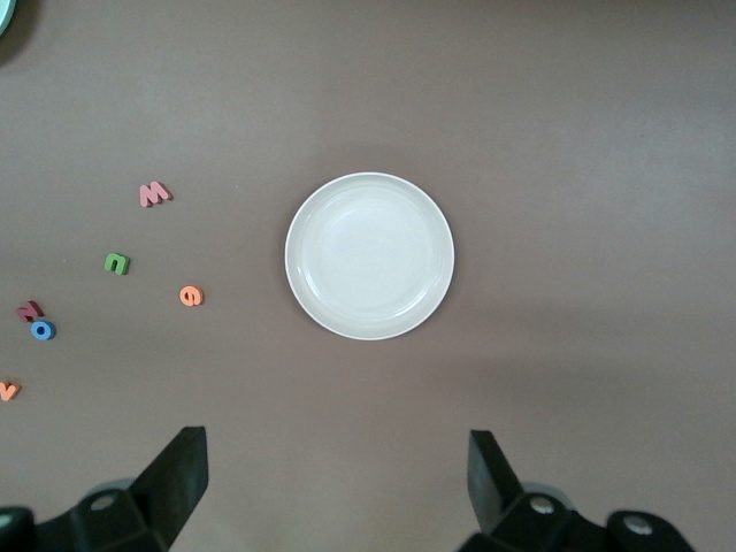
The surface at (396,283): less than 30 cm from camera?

Nope.

